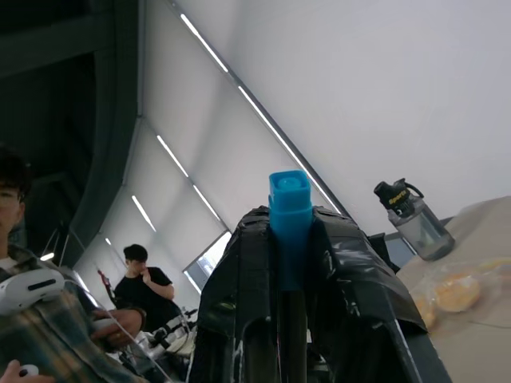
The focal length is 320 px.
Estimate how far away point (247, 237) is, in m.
0.078
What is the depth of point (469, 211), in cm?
75.3
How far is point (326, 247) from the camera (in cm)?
7.1
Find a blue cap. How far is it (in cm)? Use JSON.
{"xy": [289, 196], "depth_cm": 7.7}
